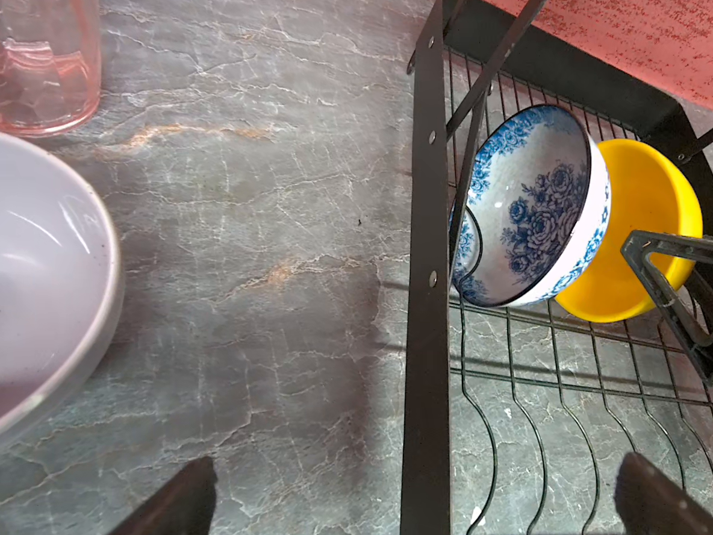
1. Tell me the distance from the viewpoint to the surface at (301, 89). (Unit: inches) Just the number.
12.4
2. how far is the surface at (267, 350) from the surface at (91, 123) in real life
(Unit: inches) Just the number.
6.3
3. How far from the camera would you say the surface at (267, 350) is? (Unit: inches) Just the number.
9.1
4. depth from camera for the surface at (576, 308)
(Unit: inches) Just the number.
9.7
